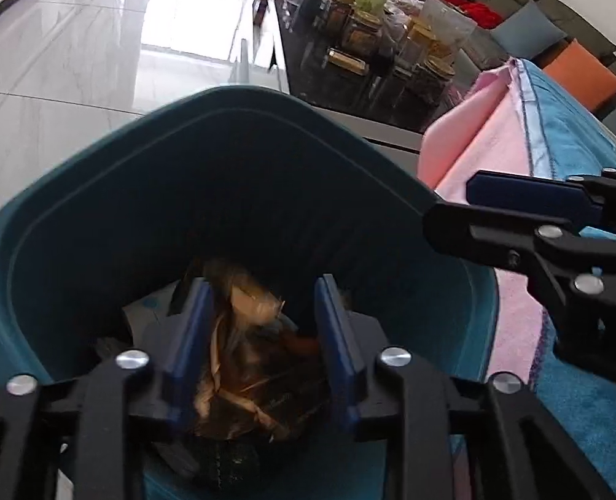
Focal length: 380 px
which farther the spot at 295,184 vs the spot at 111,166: spot at 295,184
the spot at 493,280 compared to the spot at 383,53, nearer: spot at 493,280
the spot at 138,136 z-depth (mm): 141
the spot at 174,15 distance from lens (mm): 1489
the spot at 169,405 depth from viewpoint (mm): 68
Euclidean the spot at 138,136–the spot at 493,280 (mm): 172
